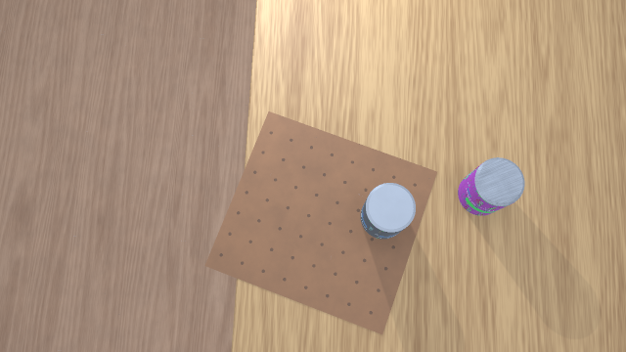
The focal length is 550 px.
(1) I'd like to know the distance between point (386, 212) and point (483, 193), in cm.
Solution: 15
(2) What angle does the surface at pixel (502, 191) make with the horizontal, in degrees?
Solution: 0
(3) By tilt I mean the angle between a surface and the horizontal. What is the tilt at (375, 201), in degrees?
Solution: 1
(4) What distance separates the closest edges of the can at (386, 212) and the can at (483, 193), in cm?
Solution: 9
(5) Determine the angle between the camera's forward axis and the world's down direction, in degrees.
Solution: 12
